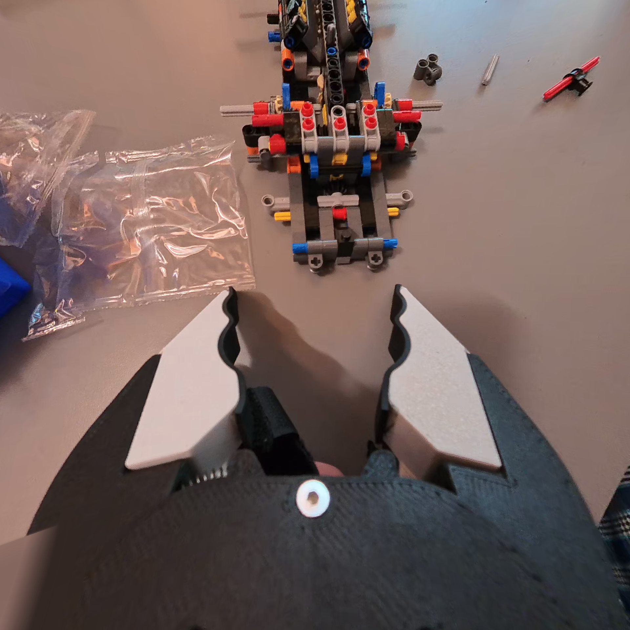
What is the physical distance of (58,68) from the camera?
0.19m

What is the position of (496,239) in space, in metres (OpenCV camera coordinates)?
(0.108, -0.045, 0.157)

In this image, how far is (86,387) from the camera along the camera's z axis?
0.465 feet

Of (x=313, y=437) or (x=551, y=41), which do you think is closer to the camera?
(x=313, y=437)

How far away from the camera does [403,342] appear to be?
0.10 meters

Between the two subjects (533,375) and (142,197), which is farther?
(142,197)

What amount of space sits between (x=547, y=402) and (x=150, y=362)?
0.18 m

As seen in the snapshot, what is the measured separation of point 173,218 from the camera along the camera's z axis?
16.2 cm

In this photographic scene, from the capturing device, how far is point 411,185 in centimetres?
16.5

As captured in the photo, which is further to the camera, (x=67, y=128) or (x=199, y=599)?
(x=67, y=128)

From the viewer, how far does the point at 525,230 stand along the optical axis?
158mm

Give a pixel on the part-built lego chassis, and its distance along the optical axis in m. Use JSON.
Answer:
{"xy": [335, 143], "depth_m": 0.132}

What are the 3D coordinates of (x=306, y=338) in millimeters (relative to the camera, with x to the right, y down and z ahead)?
(-5, 13, 146)

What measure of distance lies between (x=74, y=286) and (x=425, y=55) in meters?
0.28

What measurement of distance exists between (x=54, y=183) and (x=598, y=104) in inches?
14.06

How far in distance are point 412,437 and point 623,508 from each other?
7.23 inches

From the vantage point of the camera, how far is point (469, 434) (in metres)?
0.06

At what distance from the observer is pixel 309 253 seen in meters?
0.14
